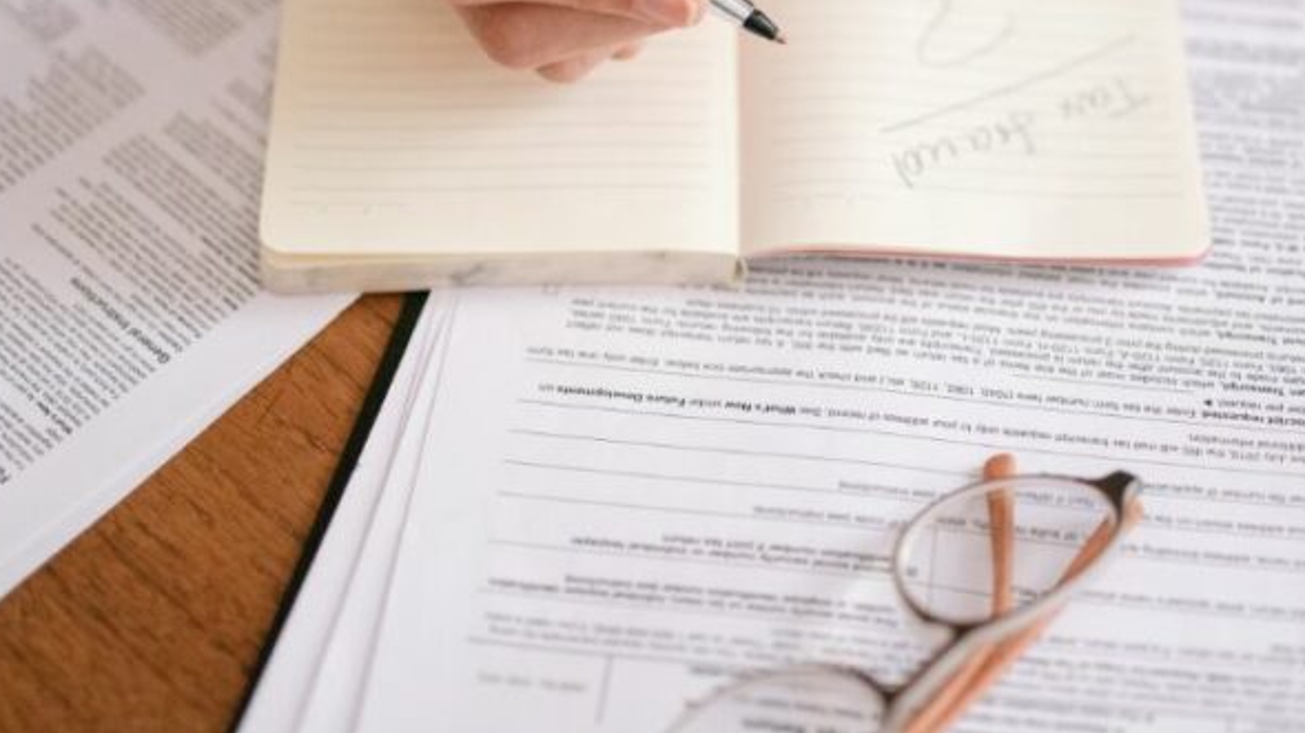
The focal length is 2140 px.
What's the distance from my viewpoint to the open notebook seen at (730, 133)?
around 41.1 centimetres
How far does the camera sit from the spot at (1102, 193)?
around 41.0 centimetres
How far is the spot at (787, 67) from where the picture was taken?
around 41.9 centimetres
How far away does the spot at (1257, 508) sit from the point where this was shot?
around 38.3 centimetres
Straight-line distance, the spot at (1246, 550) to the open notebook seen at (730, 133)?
around 12.3 centimetres
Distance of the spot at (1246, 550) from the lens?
around 37.8 centimetres
